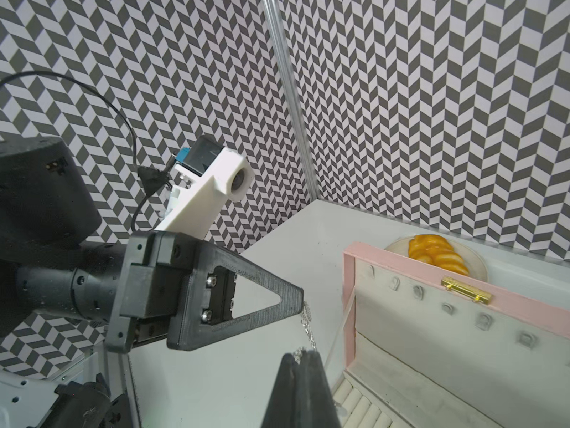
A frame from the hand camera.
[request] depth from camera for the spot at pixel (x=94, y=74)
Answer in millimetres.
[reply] 485 mm
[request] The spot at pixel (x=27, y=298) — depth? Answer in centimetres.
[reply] 16.7 cm
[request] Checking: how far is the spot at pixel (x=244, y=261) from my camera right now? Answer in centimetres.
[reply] 15.6 cm
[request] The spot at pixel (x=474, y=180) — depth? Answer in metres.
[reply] 0.489 m
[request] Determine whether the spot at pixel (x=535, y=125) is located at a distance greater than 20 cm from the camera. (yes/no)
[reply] Yes
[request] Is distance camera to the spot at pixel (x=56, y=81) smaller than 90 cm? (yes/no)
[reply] Yes
